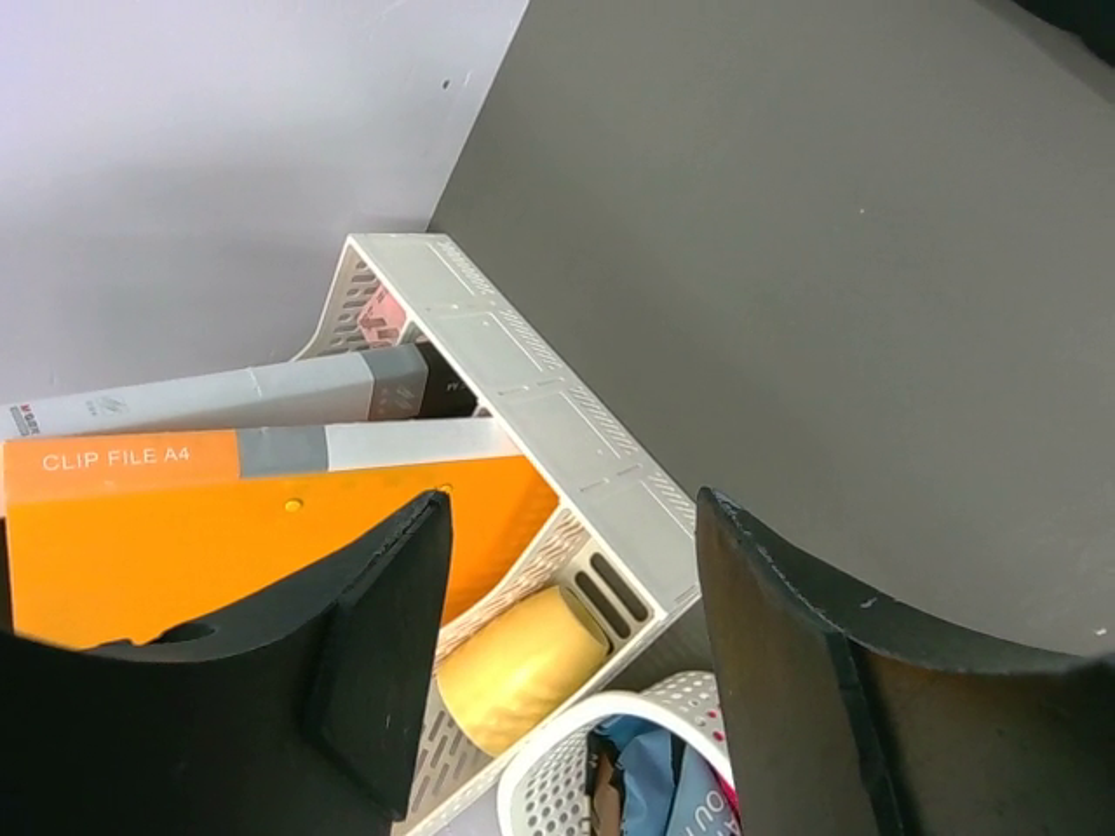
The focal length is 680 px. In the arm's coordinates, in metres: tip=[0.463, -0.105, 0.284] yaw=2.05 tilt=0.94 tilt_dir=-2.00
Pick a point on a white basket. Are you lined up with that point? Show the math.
White basket: at (540, 800)
Spot straight below the gripper: (911, 385)
Gap right in the image ≈ -0.211 m
Gap up in the image ≈ -0.317 m
Image right, in the arm's axes = (cos(yaw), sin(yaw)) = (cos(2.05), sin(2.05)) = (-0.461, 0.887)
Image up, in the arm's axes = (-sin(yaw), cos(yaw)) = (-0.887, -0.461)
Move = gap right × image right + gap up × image up = -0.211 × (-0.461, 0.887) + (-0.317) × (-0.887, -0.461) = (0.378, -0.041) m
Target = tip + move = (0.463, -0.105) + (0.378, -0.041) = (0.841, -0.146) m
Distance to move = √(0.378² + (-0.041)²) = 0.380 m
Lined up (within 0.02 m)? 0.380 ≥ 0.02, so no
